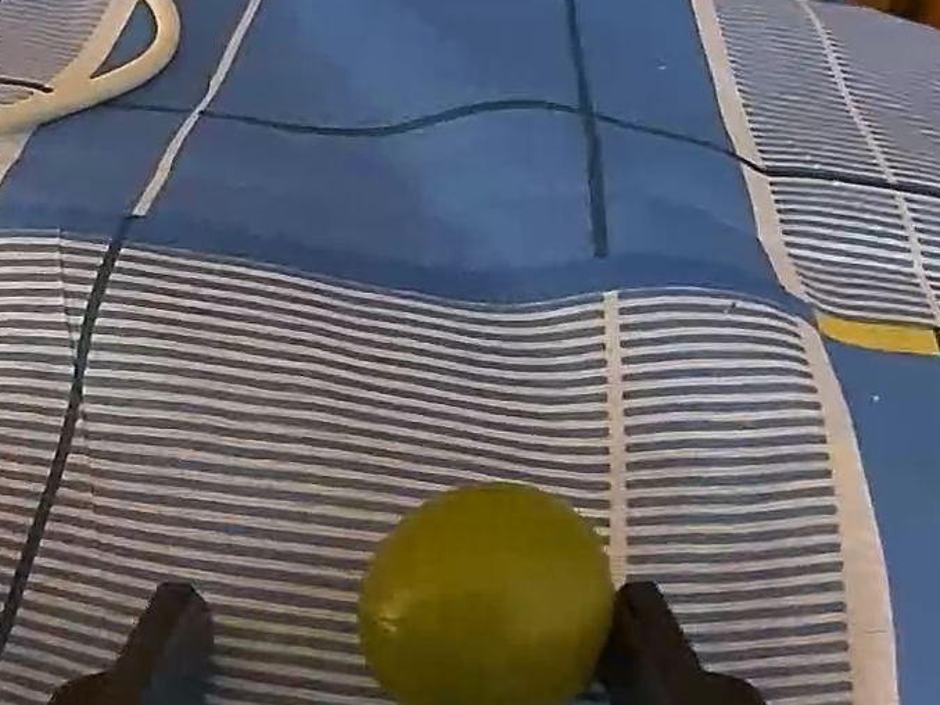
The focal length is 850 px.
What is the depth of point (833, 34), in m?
0.225
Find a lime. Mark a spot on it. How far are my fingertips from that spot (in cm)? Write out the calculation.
Where the fingertips would meet: at (409, 606), depth ≈ 12.9 cm
Lime: at (488, 596), depth ≈ 10.3 cm
Forward = object depth − fingertip depth = 10.3 − 12.9 = -2.6 cm
Right of the fingertips ≈ 1.0 cm
Down from the fingertips ≈ -0.9 cm
Distance = √(forward² + right² + down²) = √((-2.6)² + 1.0² + (-0.9)²) = 2.9 cm
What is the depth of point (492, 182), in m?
0.170
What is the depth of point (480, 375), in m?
0.145
